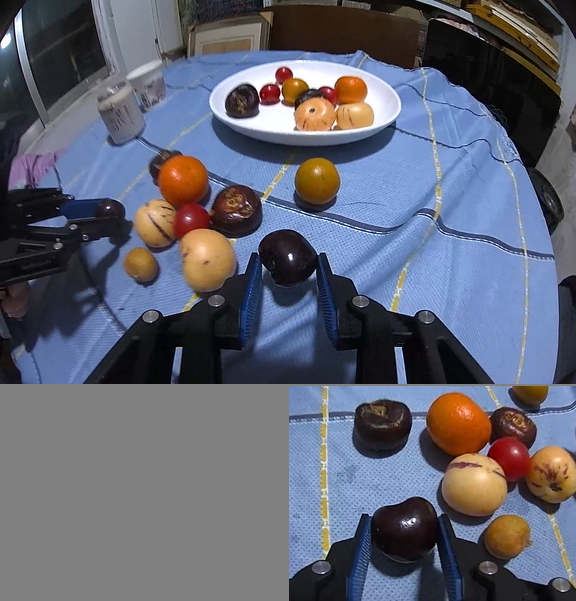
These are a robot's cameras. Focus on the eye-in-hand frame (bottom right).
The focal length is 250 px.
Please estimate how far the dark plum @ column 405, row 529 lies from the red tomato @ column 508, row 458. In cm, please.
Straight line: 8.6 cm.
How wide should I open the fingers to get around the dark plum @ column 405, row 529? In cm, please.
3.2 cm
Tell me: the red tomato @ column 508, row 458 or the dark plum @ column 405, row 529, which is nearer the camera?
Should be the dark plum.
